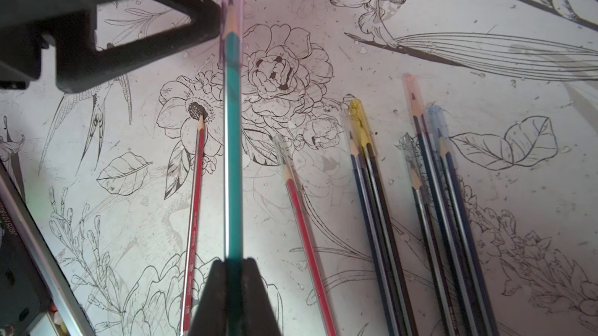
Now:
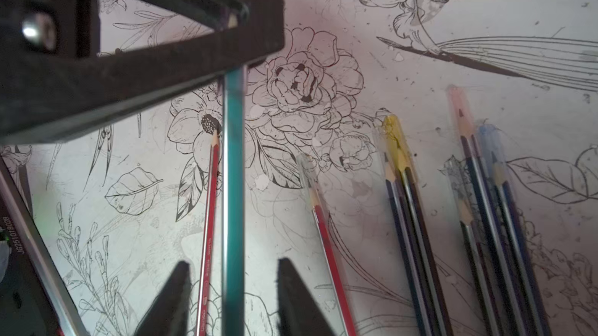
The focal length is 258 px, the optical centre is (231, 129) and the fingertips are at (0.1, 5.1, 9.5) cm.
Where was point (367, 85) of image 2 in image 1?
[335, 74]
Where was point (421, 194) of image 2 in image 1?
[380, 166]
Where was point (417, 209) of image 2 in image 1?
[376, 178]
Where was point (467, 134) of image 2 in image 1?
[418, 114]
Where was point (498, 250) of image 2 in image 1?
[442, 210]
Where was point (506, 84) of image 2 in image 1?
[450, 72]
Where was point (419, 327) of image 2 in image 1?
[377, 279]
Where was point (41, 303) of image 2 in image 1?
[34, 279]
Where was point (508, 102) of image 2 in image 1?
[452, 87]
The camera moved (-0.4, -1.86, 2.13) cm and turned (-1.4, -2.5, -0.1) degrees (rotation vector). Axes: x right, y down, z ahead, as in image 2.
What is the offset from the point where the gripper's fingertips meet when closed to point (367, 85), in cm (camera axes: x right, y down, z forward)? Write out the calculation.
In image 1: (335, 74)
Lens distortion: small, but non-square pixels can throw off triangulation
Depth by eye ≈ 20.7 cm
Right of the camera ≈ 10.9 cm
Down from the camera ≈ -3.3 cm
Offset = (right, down, depth) - fingertips = (10.9, -3.3, 20.7) - (0.1, 5.1, 9.5) = (10.8, -8.4, 11.2) cm
Would closing now pinch that exact spot? no
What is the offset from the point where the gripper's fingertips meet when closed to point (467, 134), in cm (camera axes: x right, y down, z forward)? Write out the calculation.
In image 1: (418, 114)
Lens distortion: small
With the camera's turn undone = (418, 114) rotated by (1.4, 2.5, 0.1) degrees = (436, 107)
Shift in x = 436 - 467 = -31 px
Pixels from centre = 436 - 231 = 205 px
Depth = (focal length * move right - pixels from centre * move ahead) / shift = (258 * (-0.4) - 205 * 2.13) / (-31) = (-103.2 - 436.65) / (-31) = -539.85 / (-31) = 17.4 cm
Right of the camera = (x - centre x) * depth / focal length = (467 - 231) * 17.4 / 258 = 15.9 cm
Down from the camera = (y - centre y) * depth / focal length = (134 - 129) * 17.4 / 258 = 0.3 cm
Offset = (right, down, depth) - fingertips = (15.9, 0.3, 17.4) - (0.1, 5.1, 9.5) = (15.8, -4.8, 7.9) cm
Would closing now pinch that exact spot? no
